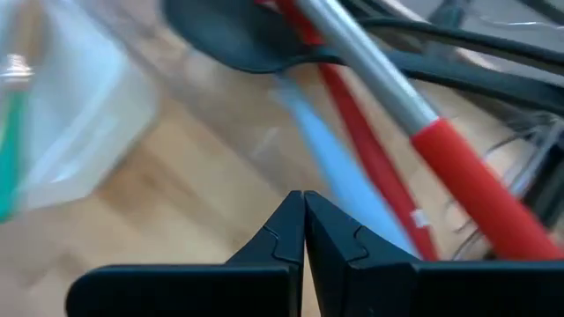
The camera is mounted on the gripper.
sensor-to-black spoon at [228, 40] distance (inches):
7
estimated depth of the red-handled spatula at [466, 180] (inches):
5
measured depth of the point at [189, 131] (inches):
10
farther item, the point at [453, 276] vs the point at [169, 53]:
point at [169, 53]
deeper object, the point at [279, 159] vs the point at [374, 242]:
point at [279, 159]
depth at the point at [332, 110] (inches):
10
straight-line distance the red-handled spatula at [466, 180] to the black spoon at [228, 40] (inches):
6
3D dist the point at [82, 222] to the point at [279, 159] (inches):
7
